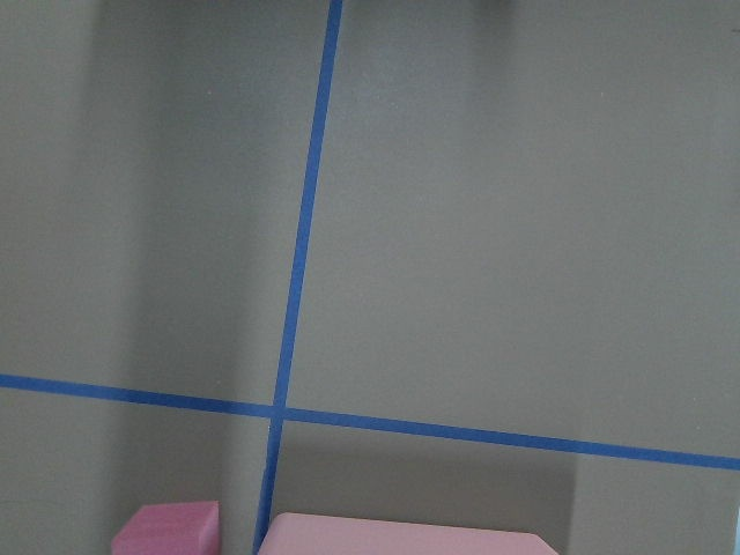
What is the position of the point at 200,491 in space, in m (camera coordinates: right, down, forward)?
(-0.136, 0.173, 0.426)

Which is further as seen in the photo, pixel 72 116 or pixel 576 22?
pixel 576 22

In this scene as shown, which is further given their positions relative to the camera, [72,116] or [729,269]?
[729,269]

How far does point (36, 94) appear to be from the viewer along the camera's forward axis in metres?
0.420

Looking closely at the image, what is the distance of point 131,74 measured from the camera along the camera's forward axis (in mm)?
425

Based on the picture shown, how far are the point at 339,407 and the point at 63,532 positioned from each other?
0.779 ft

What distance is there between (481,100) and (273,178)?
0.185 meters

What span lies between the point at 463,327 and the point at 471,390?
5.2 centimetres

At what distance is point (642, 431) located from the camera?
0.453 meters

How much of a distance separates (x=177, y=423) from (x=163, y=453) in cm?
2.6

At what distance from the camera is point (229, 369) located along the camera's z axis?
42.9 cm

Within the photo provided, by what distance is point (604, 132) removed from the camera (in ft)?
1.483

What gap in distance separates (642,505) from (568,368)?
13.5 centimetres

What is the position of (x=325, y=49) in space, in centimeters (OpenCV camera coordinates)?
(-3.7, -18.5, 43.6)

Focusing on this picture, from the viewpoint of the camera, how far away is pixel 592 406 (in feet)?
1.475

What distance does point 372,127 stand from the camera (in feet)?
1.437

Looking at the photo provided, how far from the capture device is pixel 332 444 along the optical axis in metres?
0.434

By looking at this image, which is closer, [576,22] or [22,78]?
[22,78]

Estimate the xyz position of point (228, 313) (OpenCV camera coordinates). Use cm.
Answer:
(-11.4, 3.1, 42.9)

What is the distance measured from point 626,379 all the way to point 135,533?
1.317 feet

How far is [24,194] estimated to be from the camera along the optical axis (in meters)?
0.419
